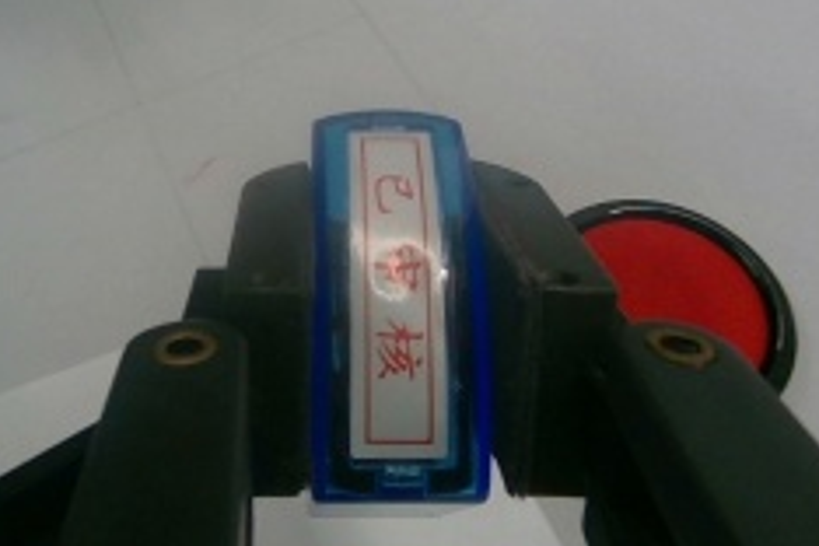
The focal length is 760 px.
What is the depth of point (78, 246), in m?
0.248
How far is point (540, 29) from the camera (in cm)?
27.9
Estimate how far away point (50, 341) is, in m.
0.230
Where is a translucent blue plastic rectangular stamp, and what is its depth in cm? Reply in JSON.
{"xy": [397, 299], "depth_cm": 8.6}
